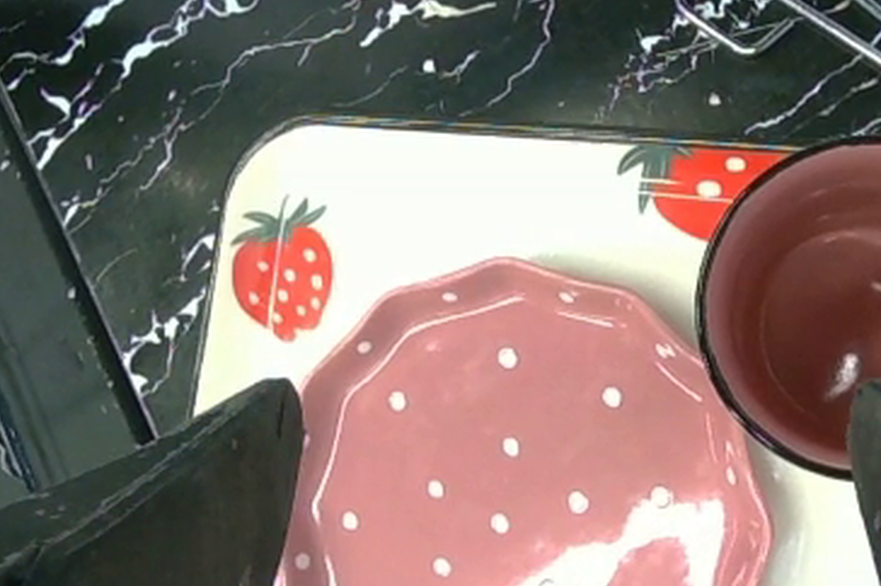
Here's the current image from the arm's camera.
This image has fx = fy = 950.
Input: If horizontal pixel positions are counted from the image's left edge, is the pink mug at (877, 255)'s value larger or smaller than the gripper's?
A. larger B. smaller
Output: A.
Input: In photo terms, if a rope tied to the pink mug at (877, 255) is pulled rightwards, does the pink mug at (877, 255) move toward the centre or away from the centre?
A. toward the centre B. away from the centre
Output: B.
